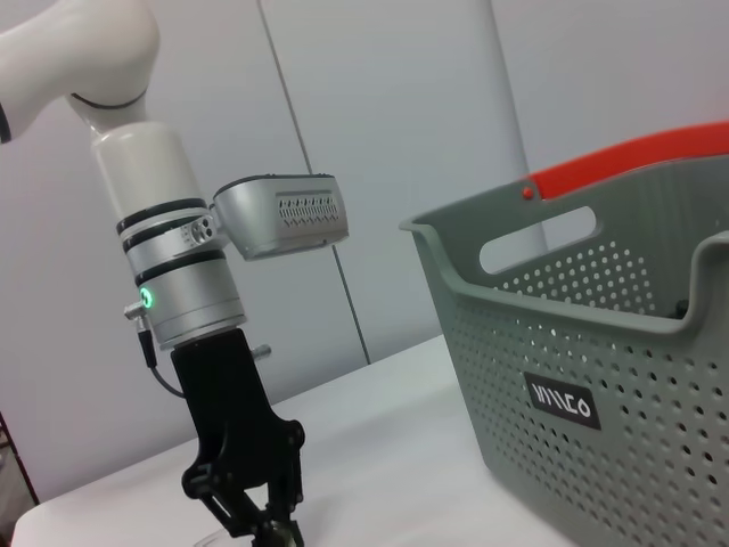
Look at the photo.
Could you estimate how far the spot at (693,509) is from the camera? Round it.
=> 12 in
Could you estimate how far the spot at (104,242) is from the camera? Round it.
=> 30 in
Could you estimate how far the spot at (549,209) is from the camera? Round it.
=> 22 in
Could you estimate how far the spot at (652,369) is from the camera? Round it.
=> 11 in
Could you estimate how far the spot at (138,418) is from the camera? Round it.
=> 31 in
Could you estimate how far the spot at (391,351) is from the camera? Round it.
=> 35 in
